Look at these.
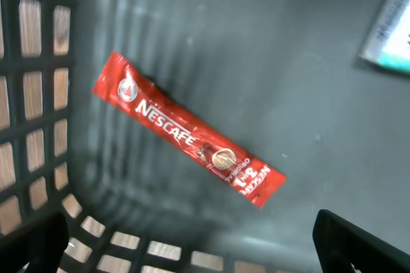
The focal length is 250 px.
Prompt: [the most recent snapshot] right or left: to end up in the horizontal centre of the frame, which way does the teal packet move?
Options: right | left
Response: left

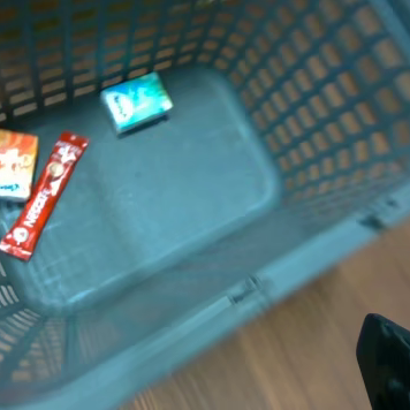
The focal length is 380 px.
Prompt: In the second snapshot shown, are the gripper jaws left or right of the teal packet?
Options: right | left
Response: right

